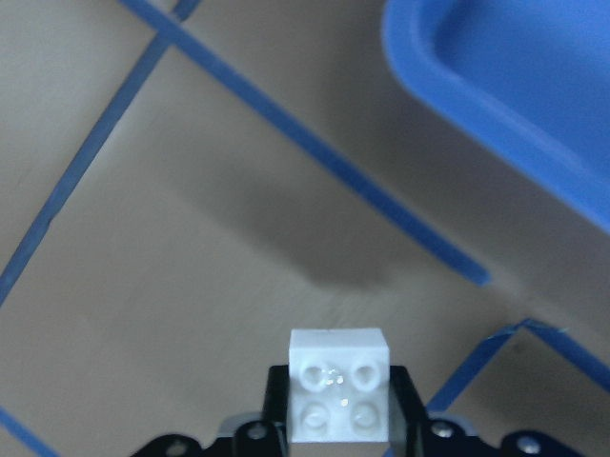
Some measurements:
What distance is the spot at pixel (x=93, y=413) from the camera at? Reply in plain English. I'd estimate 27.0 cm.
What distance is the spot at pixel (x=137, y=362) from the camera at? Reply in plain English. I'd estimate 26.2 cm.
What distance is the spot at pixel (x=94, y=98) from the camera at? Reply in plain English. I'd estimate 24.9 cm.
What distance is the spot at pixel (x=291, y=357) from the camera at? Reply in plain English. I'd estimate 14.7 cm.
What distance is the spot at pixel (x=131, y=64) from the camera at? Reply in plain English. I'd estimate 24.5 cm.
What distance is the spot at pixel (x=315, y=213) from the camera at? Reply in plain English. I'd estimate 24.0 cm.
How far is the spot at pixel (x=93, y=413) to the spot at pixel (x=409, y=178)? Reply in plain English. Roughly 23.4 cm.
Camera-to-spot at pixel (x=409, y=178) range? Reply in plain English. 23.1 cm, roughly.
